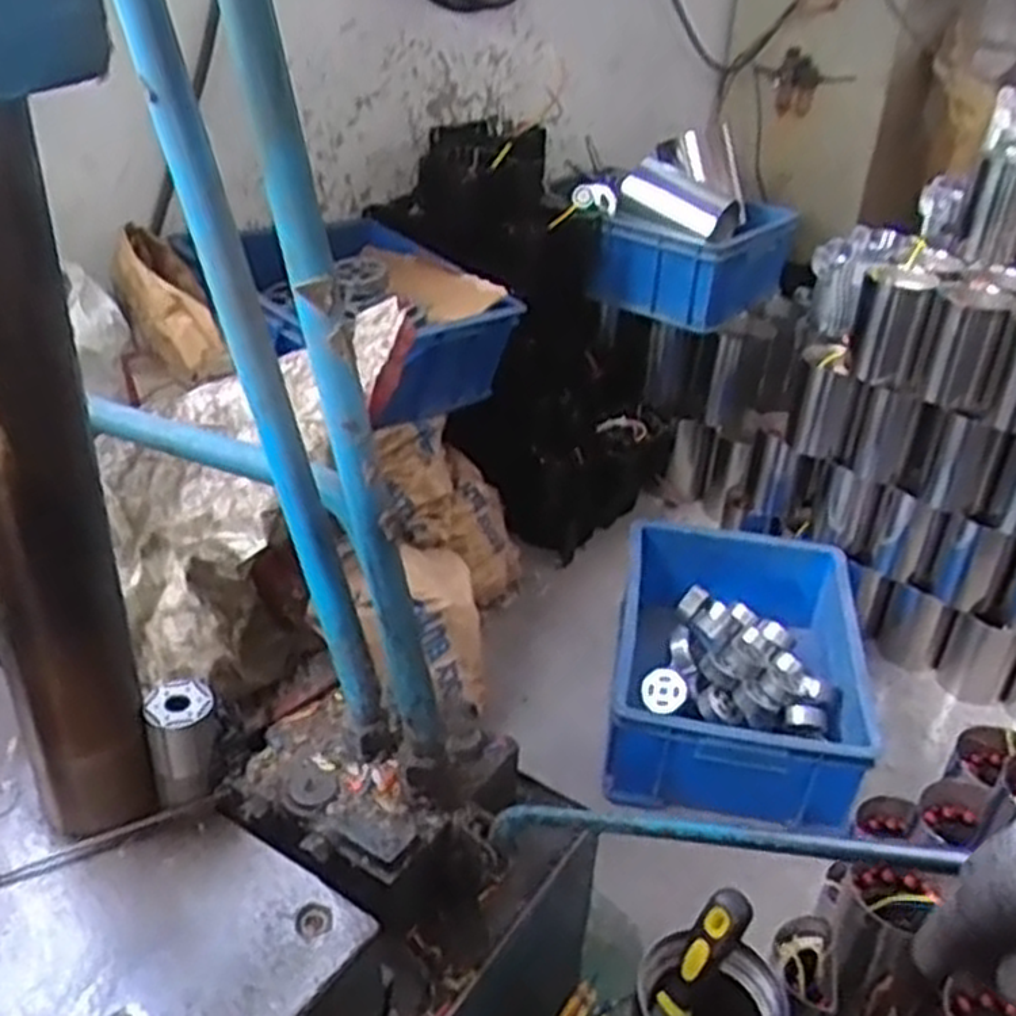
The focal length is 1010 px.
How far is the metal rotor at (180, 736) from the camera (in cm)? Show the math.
Opposite edges: (172, 681), (193, 801)
Actual size ≈ 7.2 cm
Size in pixels = √((193 − 172)² + (801 − 681)²) = 122 px
Distance = focal length × actual size / size in pixels = 1010 × 7.2 / 122 = 59.6 cm
